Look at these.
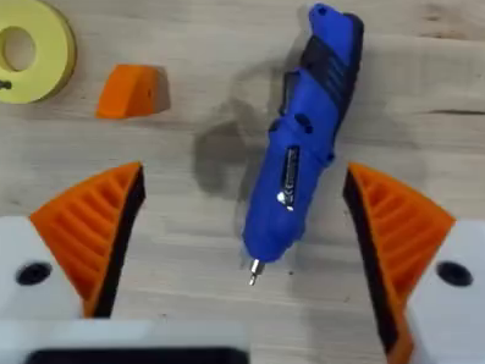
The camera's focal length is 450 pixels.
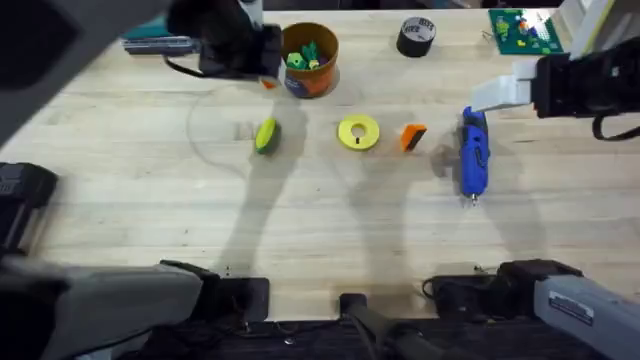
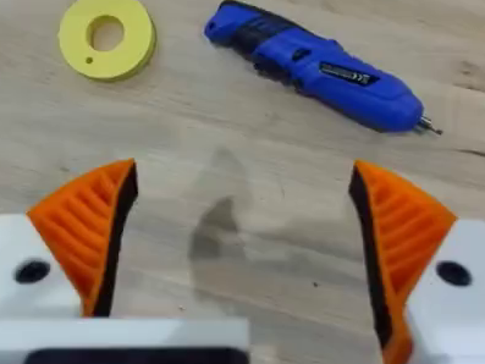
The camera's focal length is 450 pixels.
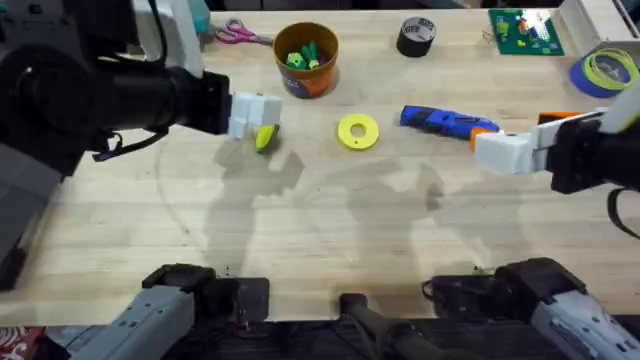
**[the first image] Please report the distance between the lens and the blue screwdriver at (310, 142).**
~34 cm

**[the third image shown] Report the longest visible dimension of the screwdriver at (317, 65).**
~22 cm

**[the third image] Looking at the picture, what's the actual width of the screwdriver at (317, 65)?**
~5 cm

